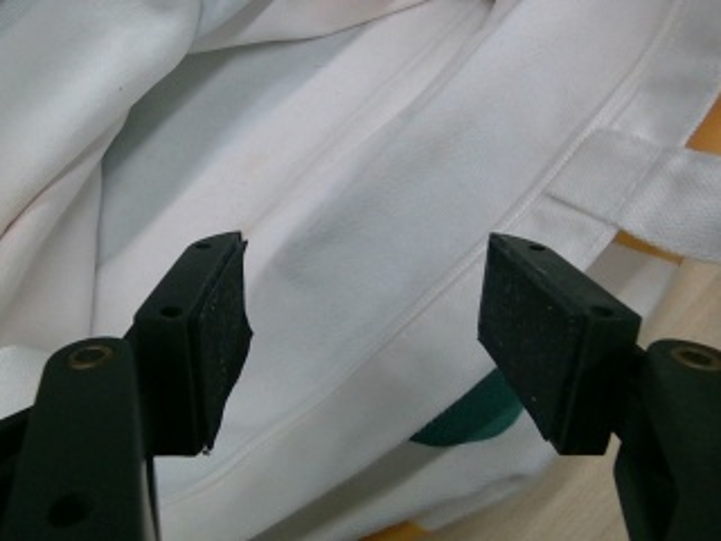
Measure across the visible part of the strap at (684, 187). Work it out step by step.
Physical span ≈ 2.3 cm
Edges: (669, 249), (693, 153)
Apparent span = √((693 - 669)² + (249 - 153)²) = 99 px
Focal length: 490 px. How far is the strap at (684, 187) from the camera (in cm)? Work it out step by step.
Depth = focal length · physical span / apparent span = 490 · 2.3 / 99 = 11.4 cm
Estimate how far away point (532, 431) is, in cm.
13.1
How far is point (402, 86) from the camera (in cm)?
19.9
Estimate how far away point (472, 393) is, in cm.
13.1
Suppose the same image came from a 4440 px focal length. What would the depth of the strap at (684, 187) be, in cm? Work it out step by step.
Depth = focal length · physical span / apparent span = 4440 · 2.3 / 99 = 103.2 cm
